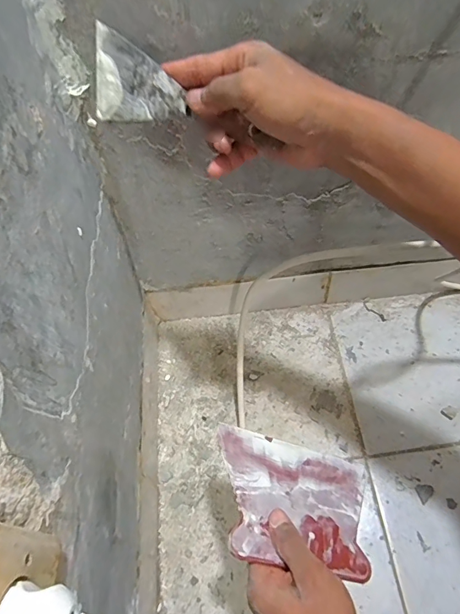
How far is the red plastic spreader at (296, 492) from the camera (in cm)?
40.1
